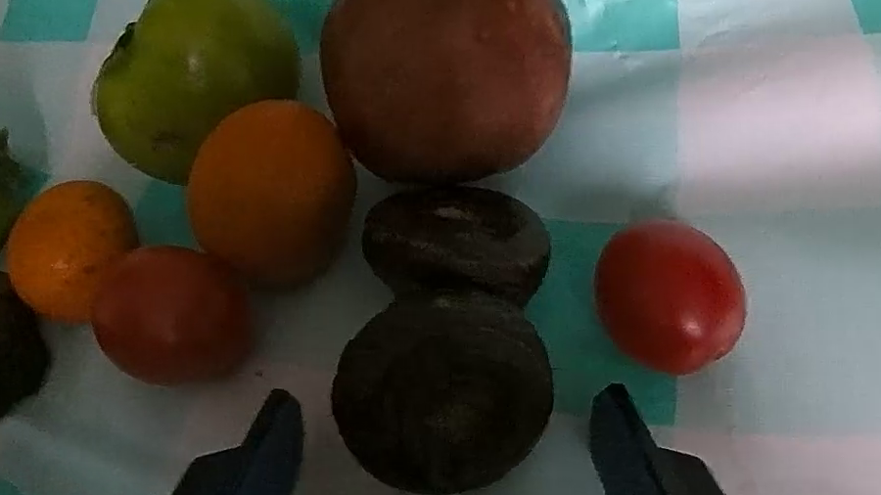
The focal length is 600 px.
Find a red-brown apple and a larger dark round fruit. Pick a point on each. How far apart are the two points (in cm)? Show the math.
Red-brown apple: at (445, 59), depth ≈ 11.9 cm
Larger dark round fruit: at (440, 406), depth ≈ 10.0 cm
Difference across the image ≈ 6.6 cm
Depth difference = 11.9 - 10.0 = 1.9 cm
Straight-line distance = √(difference across the image² + depth difference²) = √(6.6² + 1.9²) = 6.9 cm
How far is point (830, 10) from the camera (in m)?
0.137
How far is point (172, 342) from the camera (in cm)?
12.3
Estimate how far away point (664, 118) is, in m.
0.149
